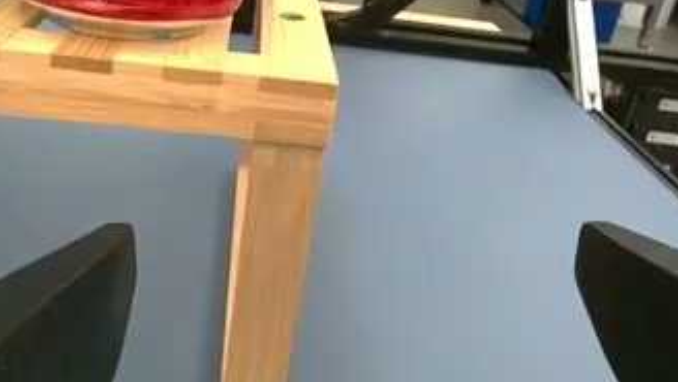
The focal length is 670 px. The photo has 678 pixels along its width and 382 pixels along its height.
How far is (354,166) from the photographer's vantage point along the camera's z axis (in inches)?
20.42

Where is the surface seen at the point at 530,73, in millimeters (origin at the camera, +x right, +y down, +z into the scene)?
(225, -140, 799)

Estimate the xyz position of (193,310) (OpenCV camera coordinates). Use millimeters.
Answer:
(-78, 64, 359)

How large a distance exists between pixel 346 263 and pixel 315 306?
0.046 m

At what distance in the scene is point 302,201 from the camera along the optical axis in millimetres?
180

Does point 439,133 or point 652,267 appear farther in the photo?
point 439,133

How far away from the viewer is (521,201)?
0.509 metres

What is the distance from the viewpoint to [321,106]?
0.548 feet

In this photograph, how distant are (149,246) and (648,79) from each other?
0.658 meters

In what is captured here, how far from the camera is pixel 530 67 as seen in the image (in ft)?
2.694

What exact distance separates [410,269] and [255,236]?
24.0 cm

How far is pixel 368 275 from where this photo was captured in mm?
400

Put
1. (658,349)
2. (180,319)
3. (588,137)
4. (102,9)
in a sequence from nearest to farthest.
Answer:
(658,349) → (102,9) → (180,319) → (588,137)

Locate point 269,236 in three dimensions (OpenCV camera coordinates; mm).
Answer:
(-19, 12, 185)

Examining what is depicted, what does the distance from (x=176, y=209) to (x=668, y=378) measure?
38.9 centimetres

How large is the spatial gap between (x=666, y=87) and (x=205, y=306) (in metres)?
0.682

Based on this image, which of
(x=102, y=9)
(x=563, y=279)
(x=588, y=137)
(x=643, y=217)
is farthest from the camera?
(x=588, y=137)

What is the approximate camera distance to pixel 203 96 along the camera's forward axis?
0.163 meters

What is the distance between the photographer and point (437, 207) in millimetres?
480

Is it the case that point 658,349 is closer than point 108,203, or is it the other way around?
point 658,349

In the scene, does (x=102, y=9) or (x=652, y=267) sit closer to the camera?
(x=652, y=267)

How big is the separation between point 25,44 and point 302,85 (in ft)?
0.227

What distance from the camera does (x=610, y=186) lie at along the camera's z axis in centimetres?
55.5
